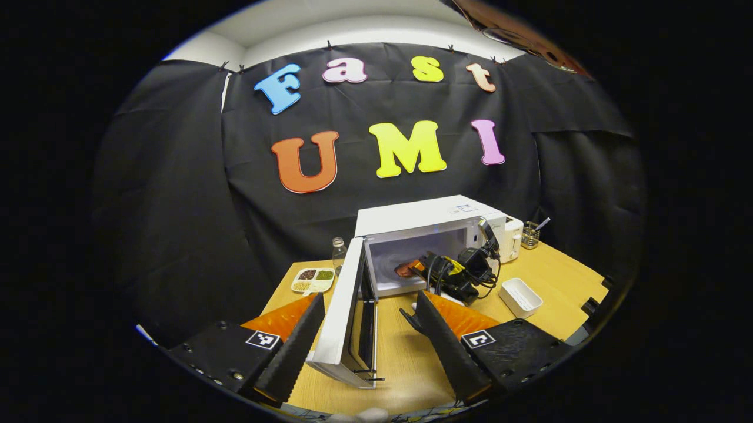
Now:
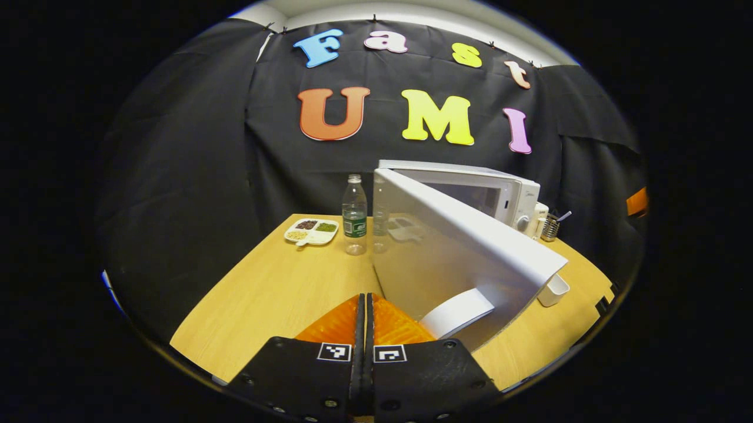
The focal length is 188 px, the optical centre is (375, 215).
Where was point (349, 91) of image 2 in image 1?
[319, 138]
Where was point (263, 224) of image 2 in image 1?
[268, 273]
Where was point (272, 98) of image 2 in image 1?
[247, 155]
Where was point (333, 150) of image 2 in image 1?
[316, 200]
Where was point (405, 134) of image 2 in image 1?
[379, 173]
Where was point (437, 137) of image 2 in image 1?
[411, 169]
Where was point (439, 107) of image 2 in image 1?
[407, 137]
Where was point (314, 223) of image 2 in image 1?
[313, 272]
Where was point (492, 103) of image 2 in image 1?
[459, 118]
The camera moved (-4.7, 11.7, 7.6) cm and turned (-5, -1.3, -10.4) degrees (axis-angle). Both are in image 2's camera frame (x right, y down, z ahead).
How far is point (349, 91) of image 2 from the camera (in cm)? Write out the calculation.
Match in image 1: (319, 138)
Lens distortion: too large to triangulate
Depth by eye ≈ 66.0 cm
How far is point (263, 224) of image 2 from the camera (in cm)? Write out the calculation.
Match in image 1: (268, 273)
Lens distortion: too large to triangulate
Depth by eye ≈ 78.2 cm
